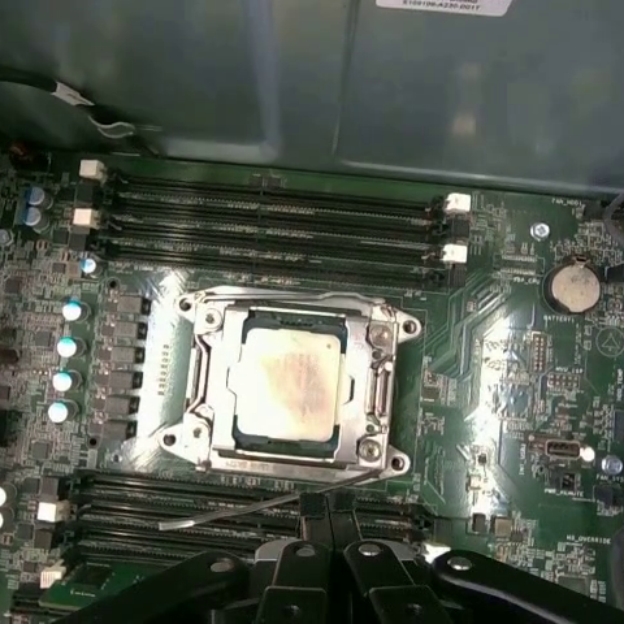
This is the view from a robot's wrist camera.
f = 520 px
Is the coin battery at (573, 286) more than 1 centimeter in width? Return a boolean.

True

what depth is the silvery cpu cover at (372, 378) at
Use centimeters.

Roughly 20.7 centimeters

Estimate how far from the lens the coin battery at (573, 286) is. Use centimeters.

Roughly 21.0 centimeters

